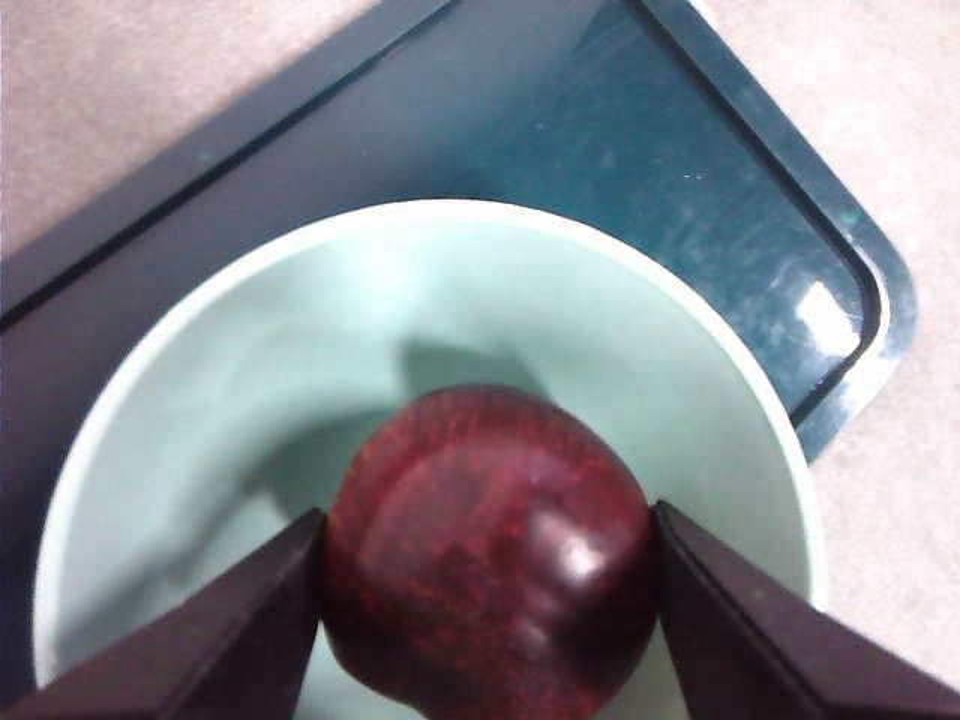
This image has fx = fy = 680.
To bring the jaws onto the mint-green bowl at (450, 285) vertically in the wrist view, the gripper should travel 0.037 m up.
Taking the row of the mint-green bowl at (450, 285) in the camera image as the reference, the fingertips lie below it.
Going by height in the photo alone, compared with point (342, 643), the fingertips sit higher.
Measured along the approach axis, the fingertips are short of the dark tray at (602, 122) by 0.093 m.
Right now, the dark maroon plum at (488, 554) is 0.028 m from the gripper tips.
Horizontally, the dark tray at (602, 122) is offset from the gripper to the right.
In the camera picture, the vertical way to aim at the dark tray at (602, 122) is up.
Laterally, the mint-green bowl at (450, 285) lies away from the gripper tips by 0.009 m to the left.
